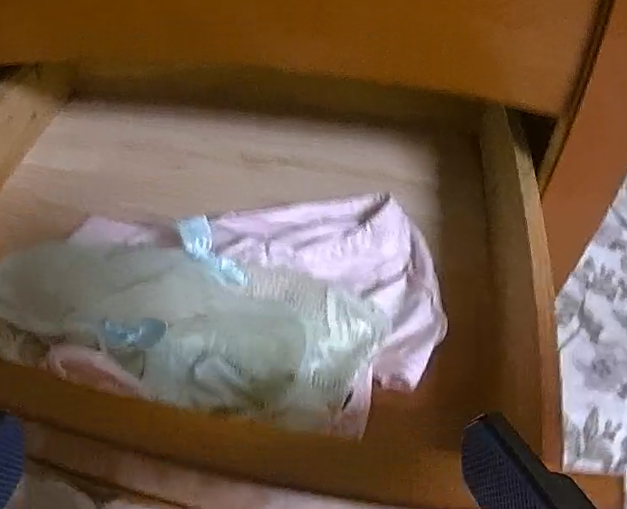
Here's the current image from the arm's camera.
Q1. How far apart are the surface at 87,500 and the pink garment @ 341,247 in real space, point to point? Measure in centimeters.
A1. About 19.5 centimetres

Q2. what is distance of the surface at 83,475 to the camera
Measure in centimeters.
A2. About 19.9 centimetres

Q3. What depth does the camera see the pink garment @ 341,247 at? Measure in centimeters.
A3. About 30.8 centimetres

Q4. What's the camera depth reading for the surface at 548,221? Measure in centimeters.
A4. About 29.7 centimetres

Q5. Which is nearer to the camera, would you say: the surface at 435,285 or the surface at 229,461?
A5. The surface at 229,461

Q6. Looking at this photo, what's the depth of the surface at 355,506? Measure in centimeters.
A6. About 14.1 centimetres

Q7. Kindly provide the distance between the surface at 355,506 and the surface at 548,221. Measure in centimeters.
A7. About 22.3 centimetres

